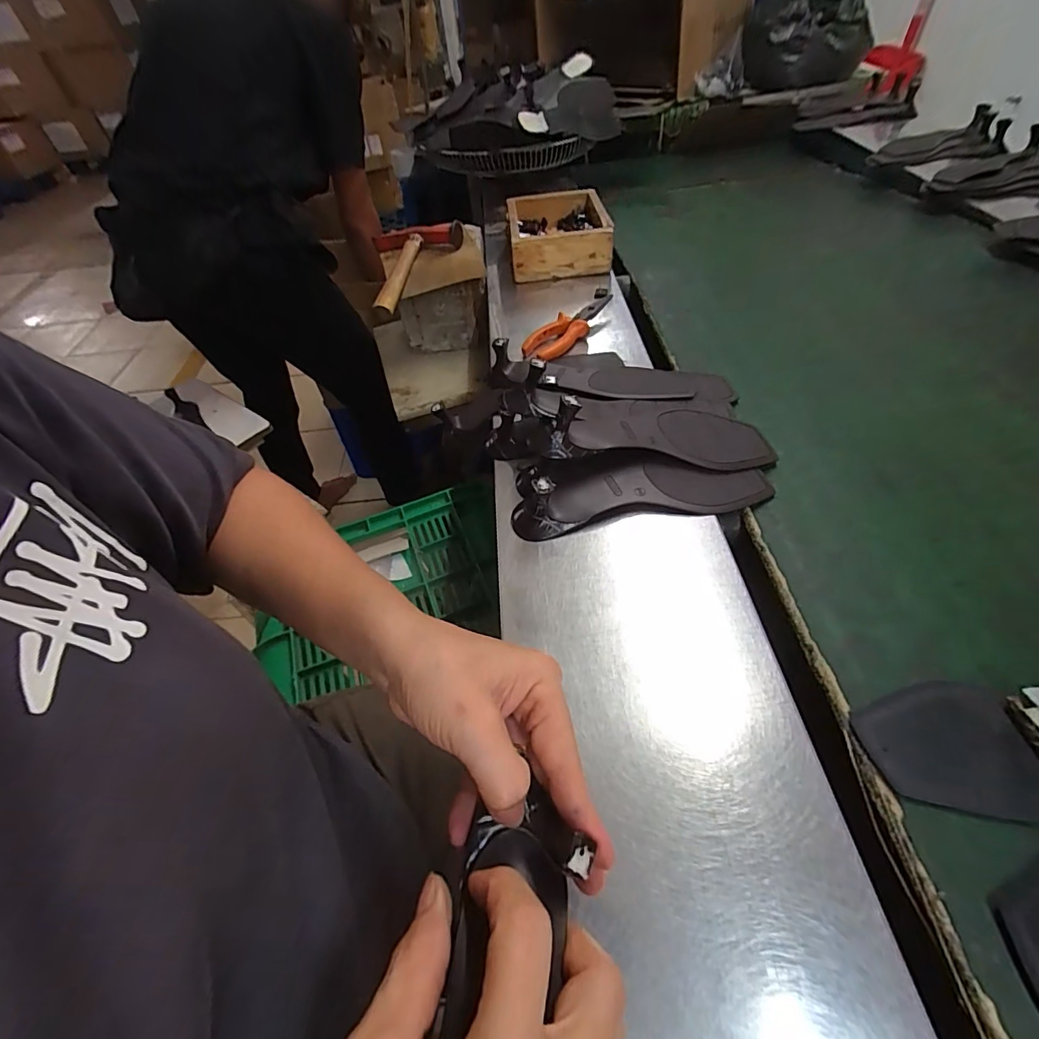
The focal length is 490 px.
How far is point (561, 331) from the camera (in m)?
0.62
